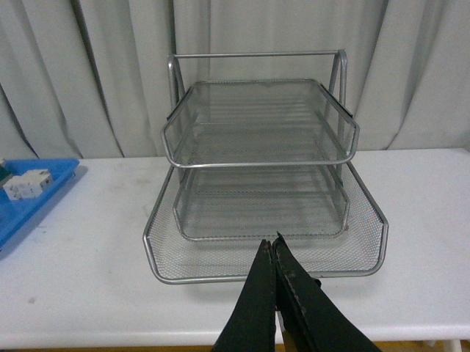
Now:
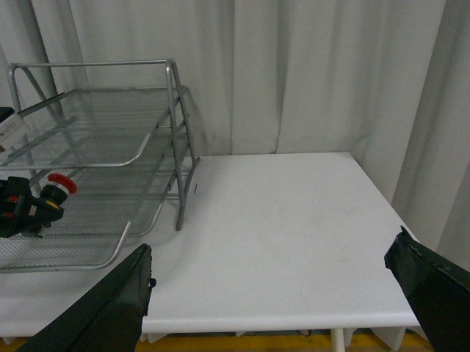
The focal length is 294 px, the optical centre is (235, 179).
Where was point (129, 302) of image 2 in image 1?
on the gripper
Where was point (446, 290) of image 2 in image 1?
on the gripper
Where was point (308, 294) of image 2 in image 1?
hidden
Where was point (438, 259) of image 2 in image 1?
on the gripper
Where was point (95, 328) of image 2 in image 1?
on the gripper
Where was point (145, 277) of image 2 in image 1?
on the gripper
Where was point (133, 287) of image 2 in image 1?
on the gripper
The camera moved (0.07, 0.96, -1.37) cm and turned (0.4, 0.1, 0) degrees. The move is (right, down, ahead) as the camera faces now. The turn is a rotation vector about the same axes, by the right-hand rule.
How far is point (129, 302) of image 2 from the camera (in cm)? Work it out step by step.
In image 1: it moves with the camera, so can't triangulate
Depth by eye ≈ 8.3 cm
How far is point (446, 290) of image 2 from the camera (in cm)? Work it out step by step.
In image 1: it moves with the camera, so can't triangulate
Depth by eye ≈ 7.6 cm
